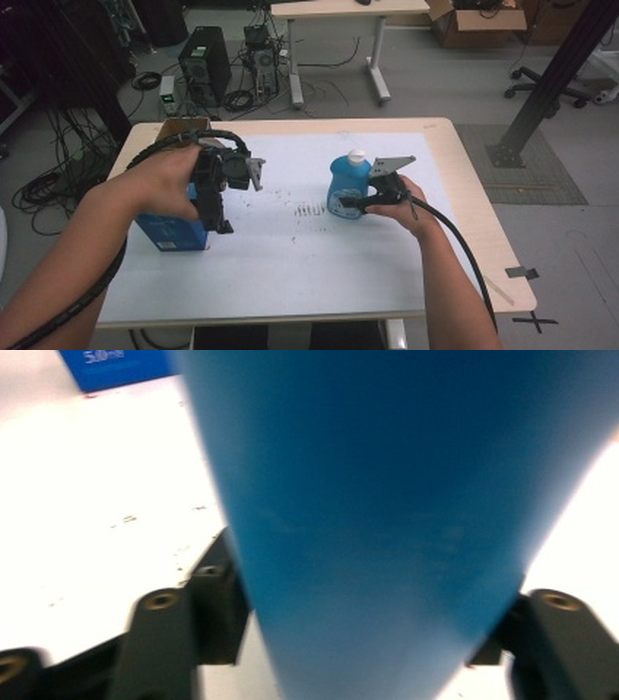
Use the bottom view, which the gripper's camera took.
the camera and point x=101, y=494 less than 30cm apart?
Yes.
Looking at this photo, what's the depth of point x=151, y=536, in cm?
The camera is 18.9cm from point x=151, y=536.
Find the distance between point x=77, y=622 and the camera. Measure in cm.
Roughly 15.5cm.
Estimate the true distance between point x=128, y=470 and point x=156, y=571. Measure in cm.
My estimate is 9.9cm.
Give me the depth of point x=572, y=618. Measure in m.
It's roughly 0.063m from the lens.
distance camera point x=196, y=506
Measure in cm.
I'd estimate 20.5cm.
